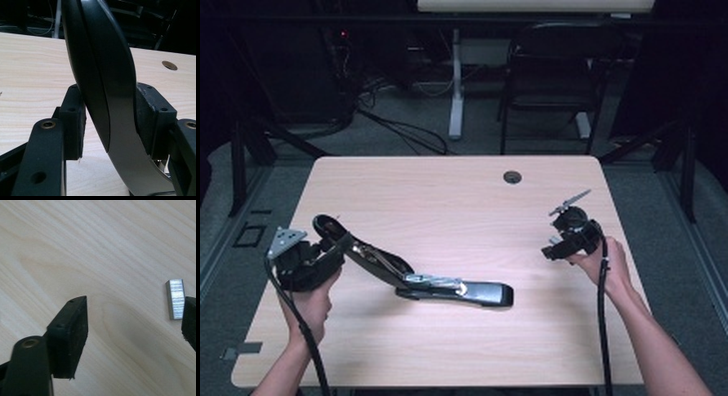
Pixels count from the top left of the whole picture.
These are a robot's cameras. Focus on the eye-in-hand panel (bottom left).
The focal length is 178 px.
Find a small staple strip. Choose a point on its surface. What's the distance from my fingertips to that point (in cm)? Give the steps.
Where the fingertips would meet: pixel (133, 308), depth ≈ 11.2 cm
Small staple strip: pixel (175, 299), depth ≈ 15.1 cm
Ahead = object depth - fingertip depth = 15.1 - 11.2 = 3.9 cm
Right of the fingertips ≈ 3.8 cm
Down from the fingertips ≈ -0.5 cm
Distance = sqrt(ahead^2 + right^2 + down^2) = sqrt(3.9^2 + 3.8^2 + (-0.5)^2) = 5.5 cm
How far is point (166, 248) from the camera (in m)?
0.169
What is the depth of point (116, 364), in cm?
14.8
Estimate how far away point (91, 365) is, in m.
0.148
